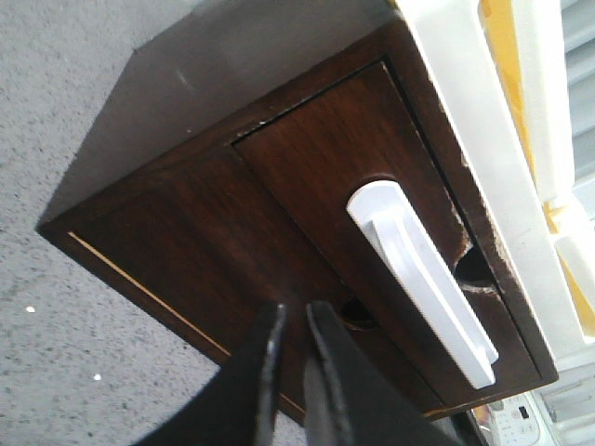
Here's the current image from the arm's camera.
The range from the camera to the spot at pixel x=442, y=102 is 0.216m.
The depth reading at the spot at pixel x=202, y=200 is 0.233m.
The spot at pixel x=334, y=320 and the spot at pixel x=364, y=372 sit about 0.019m from each other.
